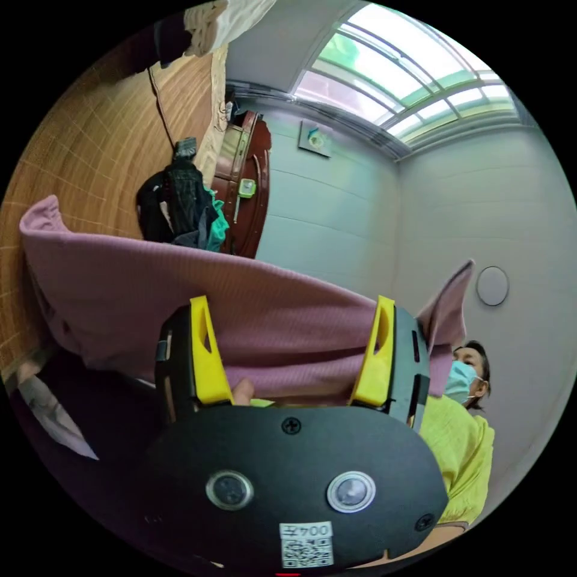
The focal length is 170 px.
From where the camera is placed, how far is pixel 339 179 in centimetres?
231.1

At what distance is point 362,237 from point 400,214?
1.225 m

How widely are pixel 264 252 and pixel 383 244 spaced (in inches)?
81.74

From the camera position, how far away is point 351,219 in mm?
2447

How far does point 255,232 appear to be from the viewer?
76.62 inches

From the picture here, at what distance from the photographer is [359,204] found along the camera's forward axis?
246.1 centimetres

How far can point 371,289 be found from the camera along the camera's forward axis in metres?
2.695

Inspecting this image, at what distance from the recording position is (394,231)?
8.987ft

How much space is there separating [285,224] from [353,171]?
165.7 centimetres

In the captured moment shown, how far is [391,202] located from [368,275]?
1596 mm

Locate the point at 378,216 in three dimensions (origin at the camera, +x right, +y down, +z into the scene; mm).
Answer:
(1535, -1369, 2601)

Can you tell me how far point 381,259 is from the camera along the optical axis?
2.692 m

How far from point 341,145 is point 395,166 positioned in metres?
1.409

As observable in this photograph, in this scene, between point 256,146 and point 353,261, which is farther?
point 353,261

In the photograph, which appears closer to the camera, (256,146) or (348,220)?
(256,146)

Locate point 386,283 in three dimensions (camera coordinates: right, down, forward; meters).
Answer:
(1.687, -0.174, 2.779)

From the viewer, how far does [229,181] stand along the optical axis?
159.5 cm

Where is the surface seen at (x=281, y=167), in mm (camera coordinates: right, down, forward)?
(-161, -1804, 2036)

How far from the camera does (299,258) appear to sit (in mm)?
2263

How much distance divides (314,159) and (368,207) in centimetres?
120.7
